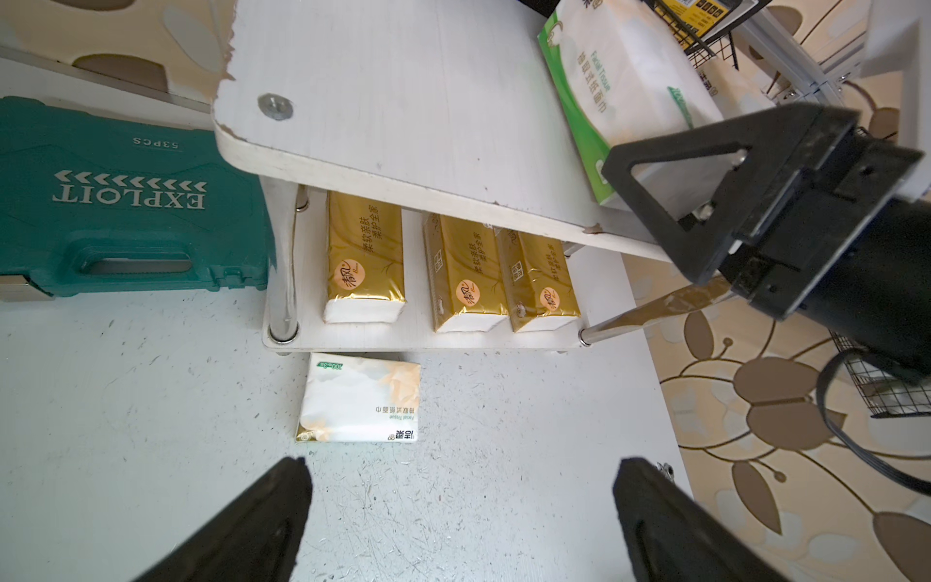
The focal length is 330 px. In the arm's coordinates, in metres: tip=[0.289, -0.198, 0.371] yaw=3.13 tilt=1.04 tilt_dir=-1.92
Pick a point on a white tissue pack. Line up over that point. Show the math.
White tissue pack: pixel (360, 405)
Spot straight below the gripper: (315, 472)
Gap right in the image ≈ 0.028 m
Gap up in the image ≈ 0.063 m
Image right, in the arm's axes = (cos(yaw), sin(yaw)) = (cos(3.13), sin(3.13)) = (-1.000, 0.012)
Image up, in the arm's axes = (-sin(yaw), cos(yaw)) = (-0.012, -1.000)
Move = gap right × image right + gap up × image up = 0.028 × (-1.000, 0.012) + 0.063 × (-0.012, -1.000) = (-0.029, -0.063) m
Goal = tip + move = (0.289, -0.198) + (-0.029, -0.063) = (0.260, -0.261) m
Length of the move = √((-0.029)² + (-0.063)²) = 0.069 m
Lined up before moving (within 0.02 m)? 0.069 ≥ 0.02, so no
